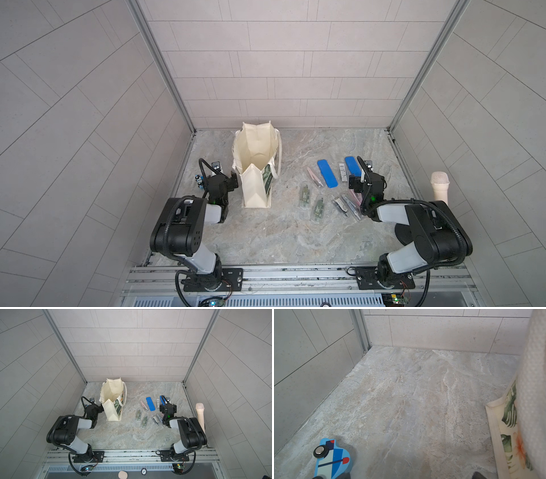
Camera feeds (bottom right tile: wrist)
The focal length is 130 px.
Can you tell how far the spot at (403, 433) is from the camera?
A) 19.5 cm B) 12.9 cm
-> A
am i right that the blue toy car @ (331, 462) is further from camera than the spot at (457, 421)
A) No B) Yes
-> A
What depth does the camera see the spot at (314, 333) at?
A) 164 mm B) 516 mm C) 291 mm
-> C
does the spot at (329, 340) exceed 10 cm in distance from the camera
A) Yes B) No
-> A
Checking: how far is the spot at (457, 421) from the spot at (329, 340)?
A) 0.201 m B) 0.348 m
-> B
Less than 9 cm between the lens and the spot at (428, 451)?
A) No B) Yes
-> A
